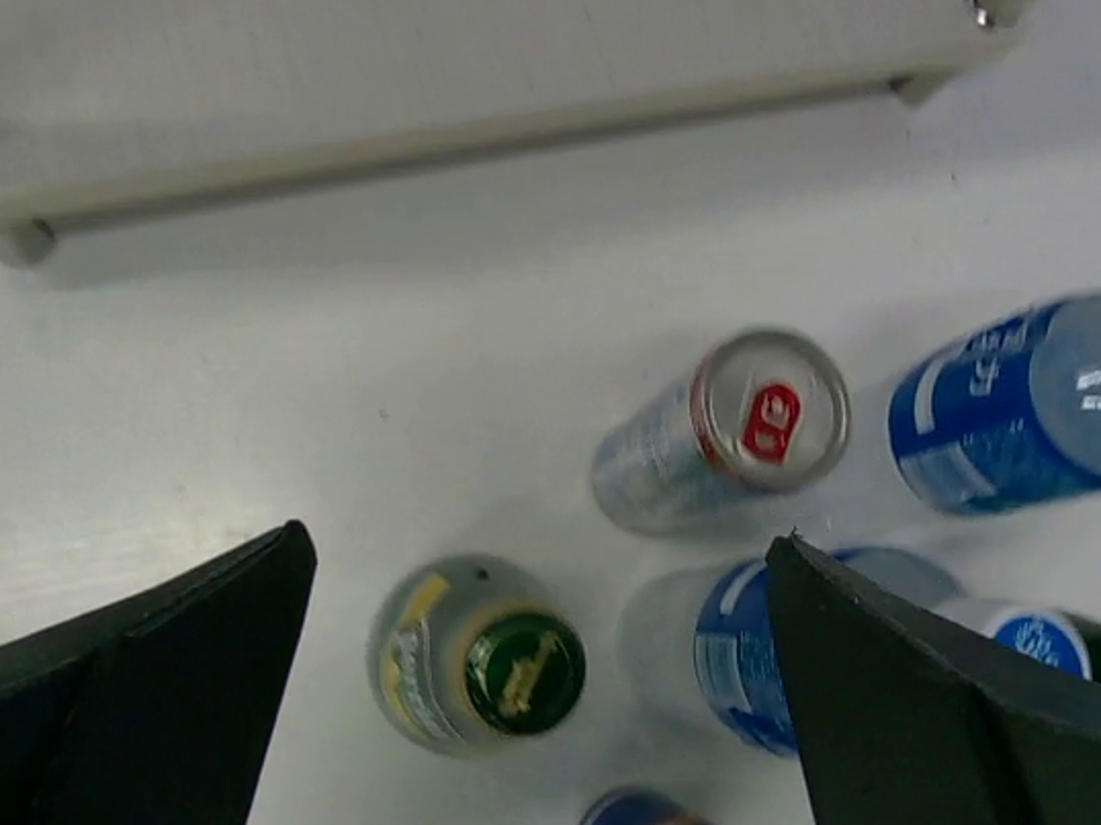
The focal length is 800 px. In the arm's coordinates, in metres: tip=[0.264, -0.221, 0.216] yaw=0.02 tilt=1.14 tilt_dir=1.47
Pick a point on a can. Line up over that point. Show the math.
Can: pixel (750, 428)
Going straight down, the gripper lands at: (433, 608)
Error right in the image ~ 0.081 m
Error up in the image ~ 0.049 m
Image right, in the arm's axes = (cos(yaw), sin(yaw)) = (cos(0.02), sin(0.02)) = (1.000, 0.020)
Image up, in the arm's axes = (-sin(yaw), cos(yaw)) = (-0.020, 1.000)
Move = error right * image right + error up * image up = 0.081 * (1.000, 0.020) + 0.049 * (-0.020, 1.000) = (0.080, 0.051) m
Target = tip + move = (0.264, -0.221) + (0.080, 0.051) = (0.344, -0.170) m
Distance to move = sqrt(0.080**2 + 0.051**2) = 0.095 m
Lined up to begin with (within 0.02 m)? 0.095 >= 0.02, so no
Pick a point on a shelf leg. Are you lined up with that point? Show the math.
Shelf leg: pixel (23, 244)
Going straight down, the gripper lands at: (433, 608)
Error right in the image ~ -0.172 m
Error up in the image ~ 0.137 m
Image right, in the arm's axes = (cos(yaw), sin(yaw)) = (cos(0.02), sin(0.02)) = (1.000, 0.020)
Image up, in the arm's axes = (-sin(yaw), cos(yaw)) = (-0.020, 1.000)
Move = error right * image right + error up * image up = -0.172 * (1.000, 0.020) + 0.137 * (-0.020, 1.000) = (-0.175, 0.134) m
Target = tip + move = (0.264, -0.221) + (-0.175, 0.134) = (0.089, -0.087) m
Distance to move = sqrt((-0.175)**2 + 0.134**2) = 0.220 m
Lined up (within 0.02 m)? 0.220 >= 0.02, so no
